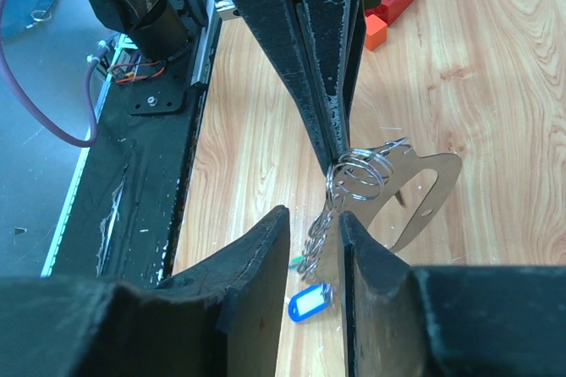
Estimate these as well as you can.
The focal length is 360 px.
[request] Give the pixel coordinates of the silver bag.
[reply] I don't see a silver bag.
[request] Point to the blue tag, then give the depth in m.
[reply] (309, 302), 0.309 metres
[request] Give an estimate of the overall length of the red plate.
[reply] I can't find the red plate in this picture.
